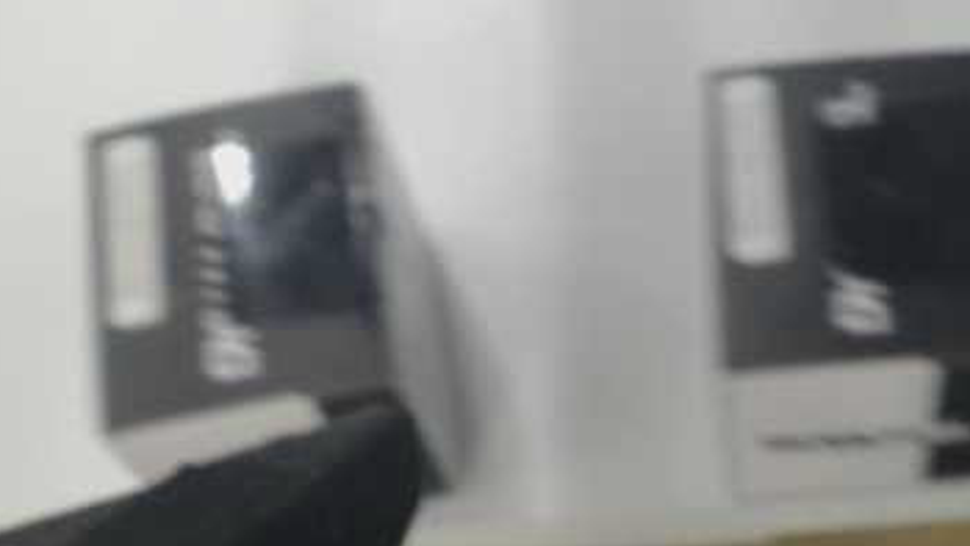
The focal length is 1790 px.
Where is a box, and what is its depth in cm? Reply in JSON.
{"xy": [866, 325], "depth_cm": 29.0}
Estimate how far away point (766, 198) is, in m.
0.300
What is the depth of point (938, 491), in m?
0.339
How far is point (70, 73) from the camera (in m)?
0.383
